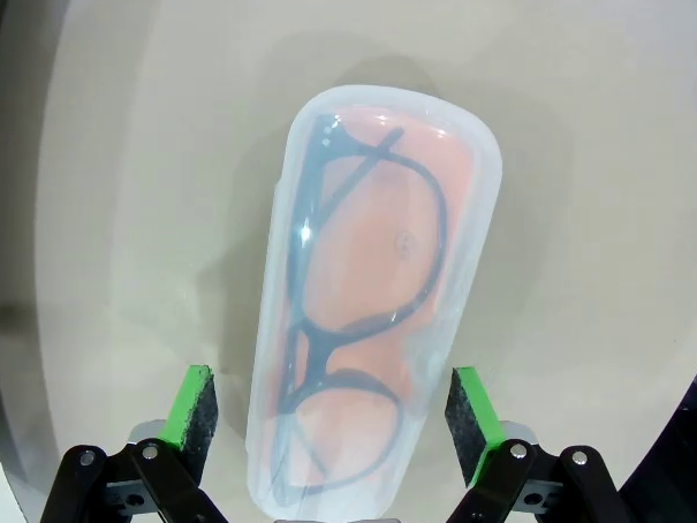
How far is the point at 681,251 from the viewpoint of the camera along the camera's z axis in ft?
0.494

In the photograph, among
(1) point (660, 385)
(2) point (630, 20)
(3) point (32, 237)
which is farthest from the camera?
(1) point (660, 385)

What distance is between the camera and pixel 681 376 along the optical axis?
175mm

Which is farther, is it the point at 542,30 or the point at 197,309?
the point at 197,309

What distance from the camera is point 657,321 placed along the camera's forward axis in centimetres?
16.2

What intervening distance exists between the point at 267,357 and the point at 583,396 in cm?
14.9

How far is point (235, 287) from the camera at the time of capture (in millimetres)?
150

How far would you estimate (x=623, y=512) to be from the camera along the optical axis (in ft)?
0.216

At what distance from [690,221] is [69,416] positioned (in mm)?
318

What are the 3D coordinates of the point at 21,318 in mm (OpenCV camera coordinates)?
(-153, 26, 151)

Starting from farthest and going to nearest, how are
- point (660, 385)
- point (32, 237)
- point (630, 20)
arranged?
point (660, 385) > point (32, 237) > point (630, 20)

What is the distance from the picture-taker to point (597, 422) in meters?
0.180

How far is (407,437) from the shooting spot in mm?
157

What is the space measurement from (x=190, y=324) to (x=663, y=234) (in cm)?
20.5

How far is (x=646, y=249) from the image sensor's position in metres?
0.150

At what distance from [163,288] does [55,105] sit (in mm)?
85

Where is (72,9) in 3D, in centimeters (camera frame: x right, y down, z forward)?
(-10.4, -9.6, 11.1)

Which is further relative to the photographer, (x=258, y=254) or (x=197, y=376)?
(x=258, y=254)

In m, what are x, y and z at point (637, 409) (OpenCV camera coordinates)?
(0.159, 0.080, 0.180)

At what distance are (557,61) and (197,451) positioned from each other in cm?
17.4

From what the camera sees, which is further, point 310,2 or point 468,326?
point 468,326

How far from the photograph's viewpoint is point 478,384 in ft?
0.404
